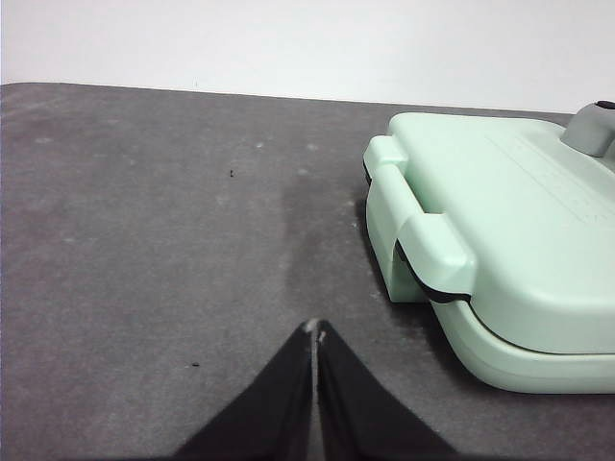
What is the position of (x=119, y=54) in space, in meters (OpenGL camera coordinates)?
(-0.280, 0.254, -0.629)

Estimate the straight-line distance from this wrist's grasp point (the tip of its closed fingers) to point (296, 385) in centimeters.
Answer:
3.7

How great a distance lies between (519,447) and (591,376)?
0.167 feet

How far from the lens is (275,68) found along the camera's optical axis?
66.4 centimetres

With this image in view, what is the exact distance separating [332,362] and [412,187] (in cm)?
23.0

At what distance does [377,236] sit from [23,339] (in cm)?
23.3

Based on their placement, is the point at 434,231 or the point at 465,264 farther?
the point at 434,231

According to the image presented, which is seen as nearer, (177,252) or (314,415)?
(314,415)

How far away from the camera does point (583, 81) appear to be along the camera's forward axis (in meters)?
0.72

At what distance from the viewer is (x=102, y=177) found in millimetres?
418

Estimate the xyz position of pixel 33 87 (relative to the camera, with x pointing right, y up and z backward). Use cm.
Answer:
(-40.1, 20.4, -62.3)

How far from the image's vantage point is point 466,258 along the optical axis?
22.3 cm

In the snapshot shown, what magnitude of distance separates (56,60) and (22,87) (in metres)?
0.06

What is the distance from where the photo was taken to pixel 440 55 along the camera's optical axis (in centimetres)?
67.7

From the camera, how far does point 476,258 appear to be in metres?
0.22

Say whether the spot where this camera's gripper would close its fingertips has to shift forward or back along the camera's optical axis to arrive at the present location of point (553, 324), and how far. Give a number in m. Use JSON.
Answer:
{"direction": "forward", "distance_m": 0.075}

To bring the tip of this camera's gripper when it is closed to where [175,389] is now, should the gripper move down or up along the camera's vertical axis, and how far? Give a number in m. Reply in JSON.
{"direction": "down", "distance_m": 0.055}

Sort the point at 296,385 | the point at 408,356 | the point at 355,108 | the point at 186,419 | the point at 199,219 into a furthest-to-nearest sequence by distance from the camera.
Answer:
the point at 355,108
the point at 199,219
the point at 408,356
the point at 186,419
the point at 296,385

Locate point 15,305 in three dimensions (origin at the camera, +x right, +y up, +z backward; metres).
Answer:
(-0.186, -0.047, -0.273)

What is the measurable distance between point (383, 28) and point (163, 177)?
1.352 feet

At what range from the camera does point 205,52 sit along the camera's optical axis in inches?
25.20

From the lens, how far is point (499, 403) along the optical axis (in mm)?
244

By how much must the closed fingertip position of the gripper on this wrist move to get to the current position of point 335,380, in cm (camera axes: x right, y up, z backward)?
(0.3, 0.0, 3.6)

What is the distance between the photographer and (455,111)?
0.70m

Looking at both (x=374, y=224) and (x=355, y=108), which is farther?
(x=355, y=108)

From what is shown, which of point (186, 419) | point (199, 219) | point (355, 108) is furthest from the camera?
point (355, 108)

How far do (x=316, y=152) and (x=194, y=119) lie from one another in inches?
6.93
